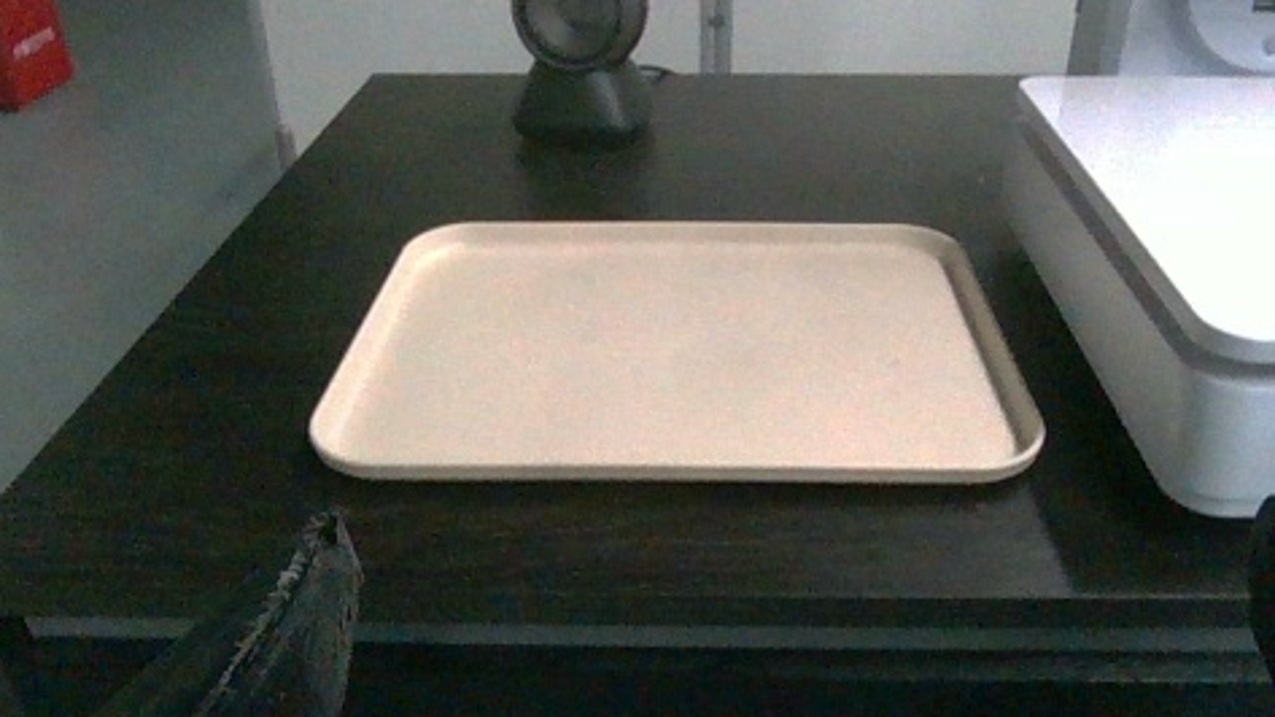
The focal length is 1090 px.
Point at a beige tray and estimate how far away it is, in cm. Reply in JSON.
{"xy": [521, 351], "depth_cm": 51.0}
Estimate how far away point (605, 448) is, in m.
0.444
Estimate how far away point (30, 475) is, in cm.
43.2
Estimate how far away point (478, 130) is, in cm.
76.4
